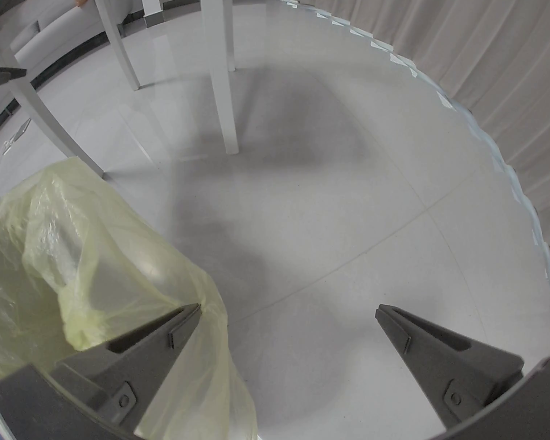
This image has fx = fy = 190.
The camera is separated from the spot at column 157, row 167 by 357 millimeters.
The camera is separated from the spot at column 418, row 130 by 454 millimeters.
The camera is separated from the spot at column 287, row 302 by 277 millimeters.
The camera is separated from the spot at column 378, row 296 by 282 millimeters.
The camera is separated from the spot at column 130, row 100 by 450 millimeters.
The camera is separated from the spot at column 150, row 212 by 320 millimeters.
